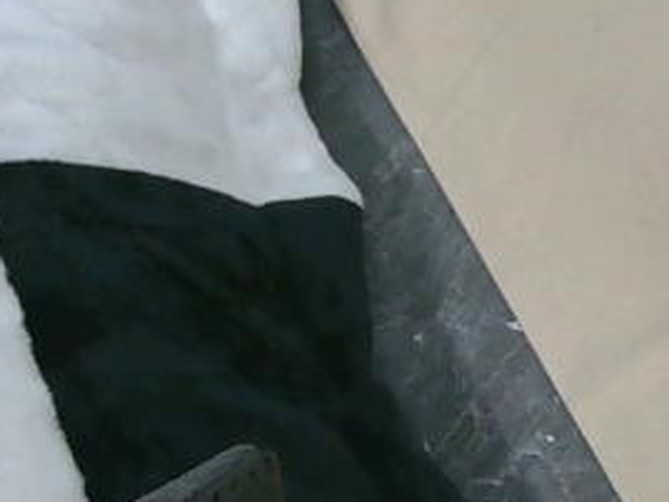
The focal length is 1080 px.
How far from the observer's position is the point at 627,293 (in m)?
0.416

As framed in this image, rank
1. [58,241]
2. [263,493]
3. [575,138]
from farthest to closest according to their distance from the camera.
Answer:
[575,138]
[58,241]
[263,493]

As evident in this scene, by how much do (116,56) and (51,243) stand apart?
0.097 metres

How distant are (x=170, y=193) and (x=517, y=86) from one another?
0.168m

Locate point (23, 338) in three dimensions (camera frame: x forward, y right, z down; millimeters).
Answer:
(329, -84, 25)

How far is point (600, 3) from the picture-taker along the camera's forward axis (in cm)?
47.0

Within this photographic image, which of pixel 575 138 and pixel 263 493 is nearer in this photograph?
pixel 263 493

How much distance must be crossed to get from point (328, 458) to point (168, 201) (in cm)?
10.2

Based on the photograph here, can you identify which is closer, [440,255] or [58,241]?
[58,241]

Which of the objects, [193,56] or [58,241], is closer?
[58,241]

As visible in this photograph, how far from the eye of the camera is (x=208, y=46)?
1.545ft

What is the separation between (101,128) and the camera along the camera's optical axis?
0.393m

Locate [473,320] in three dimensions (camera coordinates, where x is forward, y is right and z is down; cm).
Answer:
(45.2, 5.8, 2.9)

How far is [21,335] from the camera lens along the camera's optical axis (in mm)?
329

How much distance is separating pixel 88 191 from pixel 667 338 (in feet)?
0.688

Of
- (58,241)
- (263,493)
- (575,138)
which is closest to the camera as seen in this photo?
(263,493)

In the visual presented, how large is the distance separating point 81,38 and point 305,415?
0.524 ft

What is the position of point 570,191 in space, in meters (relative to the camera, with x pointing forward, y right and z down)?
(0.445, 0.098, -0.026)

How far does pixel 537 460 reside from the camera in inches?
16.32

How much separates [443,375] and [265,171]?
0.354 feet

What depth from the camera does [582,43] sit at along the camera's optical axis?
46.8 cm

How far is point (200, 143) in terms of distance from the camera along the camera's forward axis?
1.388ft

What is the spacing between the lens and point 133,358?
0.334 meters
